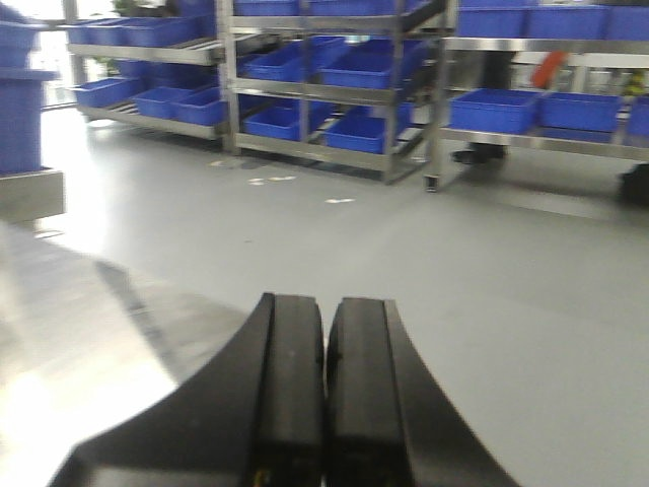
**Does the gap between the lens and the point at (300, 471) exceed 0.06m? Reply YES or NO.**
YES

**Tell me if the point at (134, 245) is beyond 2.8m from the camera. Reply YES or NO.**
NO

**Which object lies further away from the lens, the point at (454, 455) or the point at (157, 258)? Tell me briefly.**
The point at (157, 258) is farther.

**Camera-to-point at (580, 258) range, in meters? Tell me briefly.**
I'd estimate 2.07m.

